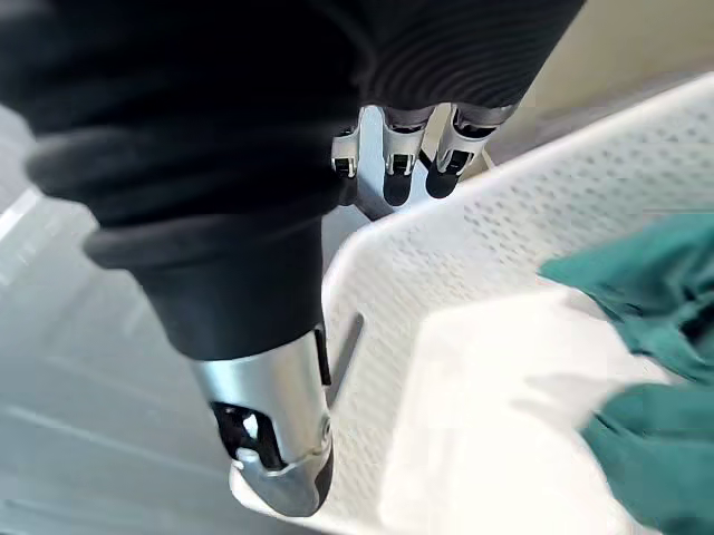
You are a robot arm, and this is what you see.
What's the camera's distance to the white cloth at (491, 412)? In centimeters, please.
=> 27.3 centimeters
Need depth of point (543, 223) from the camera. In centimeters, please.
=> 24.9 centimeters
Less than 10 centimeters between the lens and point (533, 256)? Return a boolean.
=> False
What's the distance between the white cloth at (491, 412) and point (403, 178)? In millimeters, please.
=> 207 millimeters
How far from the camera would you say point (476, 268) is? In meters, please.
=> 0.307 meters
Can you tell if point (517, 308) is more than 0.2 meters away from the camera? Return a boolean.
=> True
